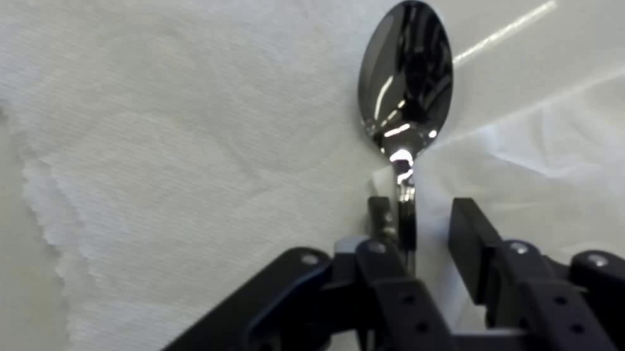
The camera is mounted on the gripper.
how far away is the point at column 84, row 9 from the camera in this shot
[metres] about 0.17 metres
If I'm looking through this camera, how far away is the paper towel at column 195, row 149 (metres)? about 0.17 metres
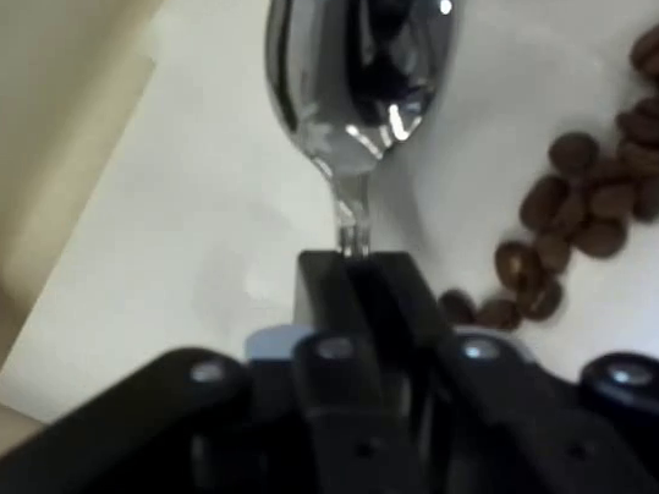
how far away is the spoon at column 360, row 14 from the camera in this shot
[metres] about 0.16 metres
If I'm looking through this camera, how far away is the point at column 366, row 120 (metres)? about 0.17 metres
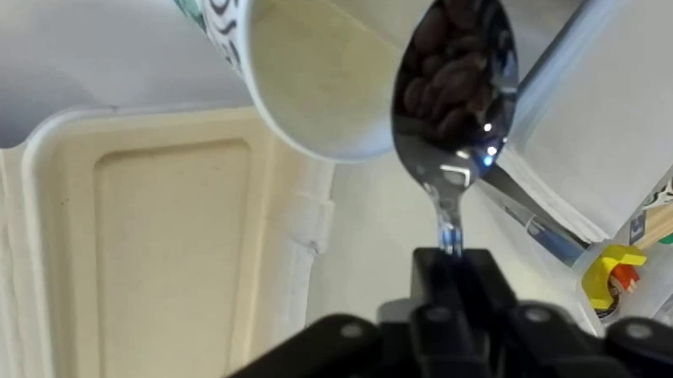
how far away is the white patterned paper cup at column 329, row 65 from the camera in this shot
[metres] about 0.22 metres
If I'm looking through this camera, how far away is the grey metal spoon at column 437, row 167 (metres)? about 0.17 metres
